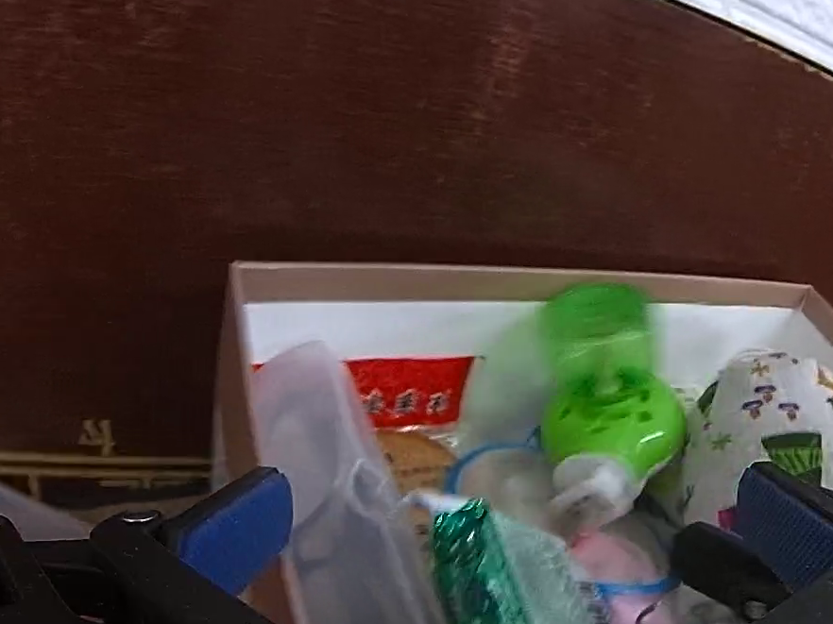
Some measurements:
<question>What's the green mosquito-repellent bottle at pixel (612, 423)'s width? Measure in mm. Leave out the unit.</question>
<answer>53</answer>
